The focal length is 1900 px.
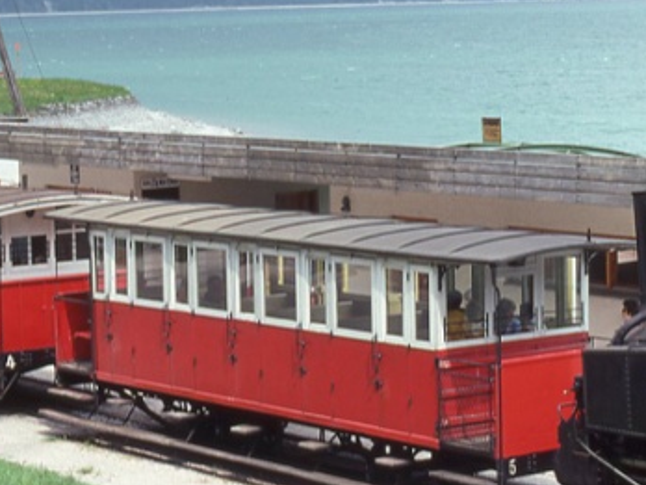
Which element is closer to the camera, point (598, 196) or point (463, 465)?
point (463, 465)

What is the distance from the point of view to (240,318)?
71.5ft

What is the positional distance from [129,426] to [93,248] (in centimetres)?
249

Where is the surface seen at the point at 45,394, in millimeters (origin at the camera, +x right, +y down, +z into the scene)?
(-4046, 2224, 27959)

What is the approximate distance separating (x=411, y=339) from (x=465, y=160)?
6.75m

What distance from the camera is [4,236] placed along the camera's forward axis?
27.0 m

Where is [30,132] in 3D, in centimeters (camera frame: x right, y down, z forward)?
(-526, -197, 3460)

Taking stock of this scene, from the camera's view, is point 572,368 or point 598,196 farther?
point 598,196

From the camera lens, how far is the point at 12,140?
3499 centimetres

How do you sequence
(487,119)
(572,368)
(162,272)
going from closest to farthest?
(572,368) → (162,272) → (487,119)

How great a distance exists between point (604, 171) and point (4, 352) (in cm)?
869

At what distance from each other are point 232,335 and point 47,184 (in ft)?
52.1

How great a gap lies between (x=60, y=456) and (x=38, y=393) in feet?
15.9

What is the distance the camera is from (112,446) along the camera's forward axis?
24002 mm

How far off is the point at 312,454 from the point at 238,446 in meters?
1.21

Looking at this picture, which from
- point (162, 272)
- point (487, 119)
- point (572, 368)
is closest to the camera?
point (572, 368)

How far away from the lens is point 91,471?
22.2 metres

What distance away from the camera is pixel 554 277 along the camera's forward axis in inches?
763

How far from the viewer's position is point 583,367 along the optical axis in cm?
1759

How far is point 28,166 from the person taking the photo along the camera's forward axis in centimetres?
3708

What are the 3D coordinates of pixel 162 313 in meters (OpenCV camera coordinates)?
(-1.93, 0.85, 23.02)

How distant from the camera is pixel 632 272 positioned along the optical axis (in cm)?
2482
